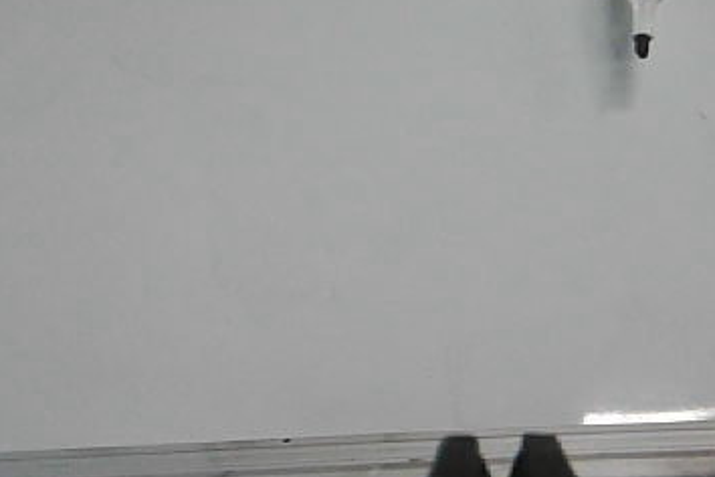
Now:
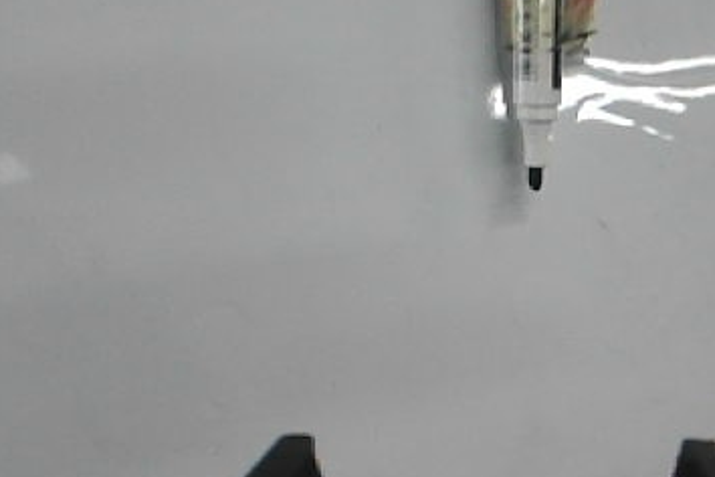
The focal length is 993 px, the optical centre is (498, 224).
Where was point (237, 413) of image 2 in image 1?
[348, 261]
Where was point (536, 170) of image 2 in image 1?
[643, 38]
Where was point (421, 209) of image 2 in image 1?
[534, 89]
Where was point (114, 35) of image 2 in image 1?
out of view
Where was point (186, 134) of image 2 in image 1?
[336, 14]
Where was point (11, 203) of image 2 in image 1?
[180, 59]
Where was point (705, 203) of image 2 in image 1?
out of view
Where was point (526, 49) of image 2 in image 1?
out of view
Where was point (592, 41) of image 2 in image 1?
out of view
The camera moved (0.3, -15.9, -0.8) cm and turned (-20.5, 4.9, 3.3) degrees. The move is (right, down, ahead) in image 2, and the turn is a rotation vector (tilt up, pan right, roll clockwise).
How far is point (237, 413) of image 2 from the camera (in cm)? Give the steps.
Same point in image 1: (348, 261)
Lens distortion: small
Corrected for the turn = (348, 261) rotated by (20.5, -4.9, -3.3) degrees = (241, -96)
Shift in y = -96 - 413 = -509 px
Pixels from centre = -96 - 224 = -320 px
Depth = (focal length * move down - pixels from centre * move ahead) / shift = (993 * (-15.9) - (-320) * (-0.8)) / (-509) = (-15788.7 - 256) / (-509) = -16044.7 / (-509) = 31.5 cm
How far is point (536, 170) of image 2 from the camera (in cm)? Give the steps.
Same point in image 1: (643, 38)
Lens distortion: small
Corrected for the turn = (643, 38) rotated by (20.5, -4.9, -3.3) degrees = (548, -379)
Shift in y = -379 - 170 = -549 px
Pixels from centre = -379 - 224 = -603 px
Depth = (focal length * move down - pixels from centre * move ahead) / shift = (993 * (-15.9) - (-603) * (-0.8)) / (-549) = (-15788.7 - 482.4) / (-549) = -16271.1 / (-549) = 29.6 cm
